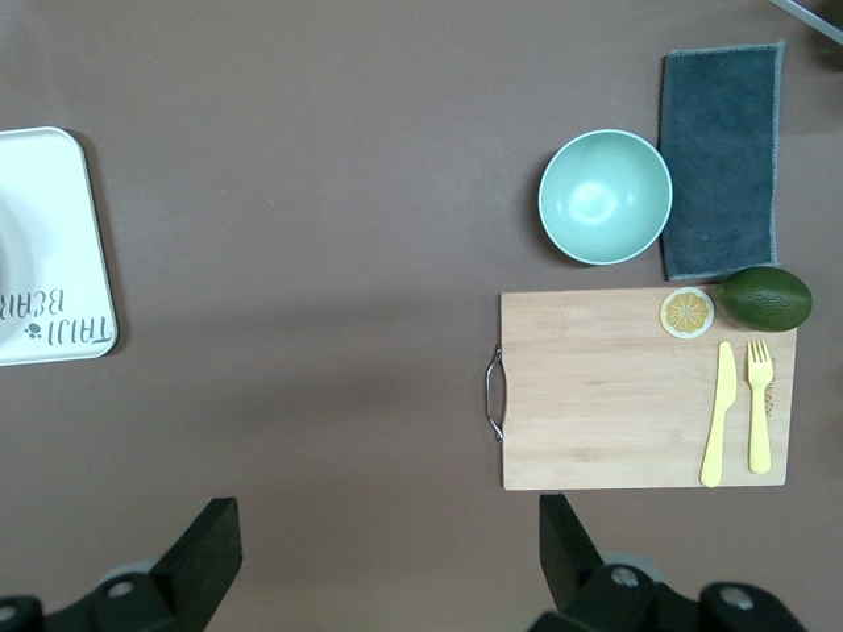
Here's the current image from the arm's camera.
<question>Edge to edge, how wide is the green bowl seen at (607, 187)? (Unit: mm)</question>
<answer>134 millimeters or so.</answer>
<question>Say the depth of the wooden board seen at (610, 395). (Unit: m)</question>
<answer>Somewhere near 0.584 meters.</answer>
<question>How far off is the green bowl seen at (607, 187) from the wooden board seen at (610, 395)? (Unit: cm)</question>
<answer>Around 23.3 centimeters.</answer>
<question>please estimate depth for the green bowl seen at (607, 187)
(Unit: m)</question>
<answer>It's about 0.546 meters away.</answer>
